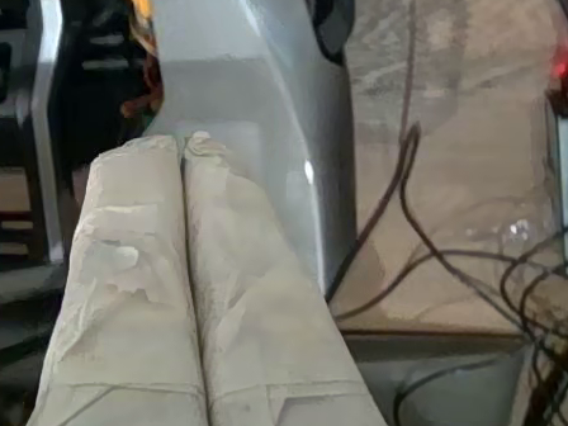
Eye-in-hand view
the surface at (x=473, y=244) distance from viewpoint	98 cm
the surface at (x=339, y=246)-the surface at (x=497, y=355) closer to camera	The surface at (x=339, y=246)
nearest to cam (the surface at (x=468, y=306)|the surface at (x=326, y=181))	The surface at (x=326, y=181)
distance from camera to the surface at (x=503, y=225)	96 cm
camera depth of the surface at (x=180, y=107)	56 cm
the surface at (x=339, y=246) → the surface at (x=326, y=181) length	7 cm
